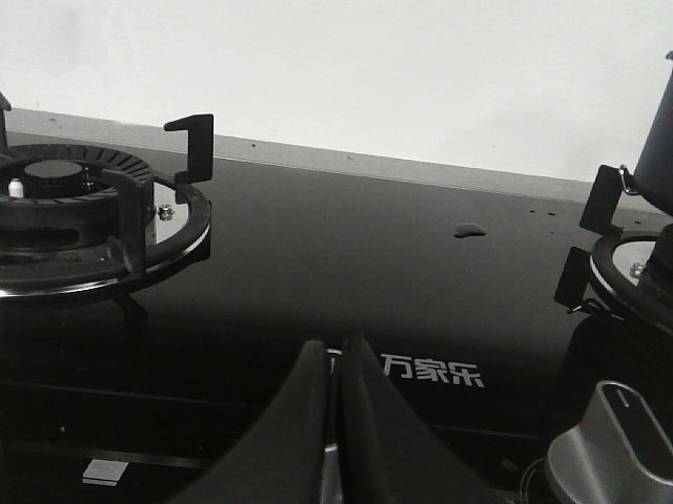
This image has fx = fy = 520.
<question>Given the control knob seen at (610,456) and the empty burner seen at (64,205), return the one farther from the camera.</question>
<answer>the empty burner</answer>
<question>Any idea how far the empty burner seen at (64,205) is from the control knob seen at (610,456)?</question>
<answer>27.0 cm</answer>
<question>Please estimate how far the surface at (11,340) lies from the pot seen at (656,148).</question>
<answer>35.3 cm</answer>
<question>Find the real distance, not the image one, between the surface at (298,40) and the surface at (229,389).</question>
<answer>40.0 cm</answer>
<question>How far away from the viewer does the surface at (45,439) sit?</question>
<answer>18.4 cm</answer>
